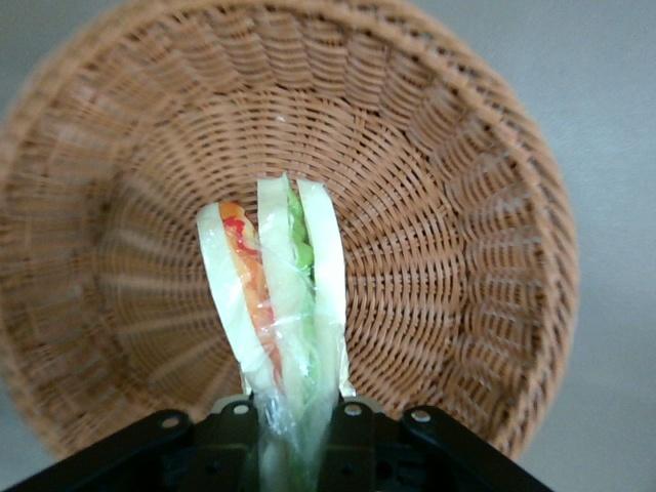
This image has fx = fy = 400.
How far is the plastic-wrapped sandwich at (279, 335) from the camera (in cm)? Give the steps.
Physical size ≈ 4.4 cm
Opposite edges: (232, 347), (344, 320)
Size in the image = √((344 − 232)² + (347 − 320)²) = 115 px
Distance = focal length × physical size / size in the image = 400 × 4.4 / 115 = 15.3 cm
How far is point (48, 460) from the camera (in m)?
0.28
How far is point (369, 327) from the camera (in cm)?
22.8
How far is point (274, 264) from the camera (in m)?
0.16
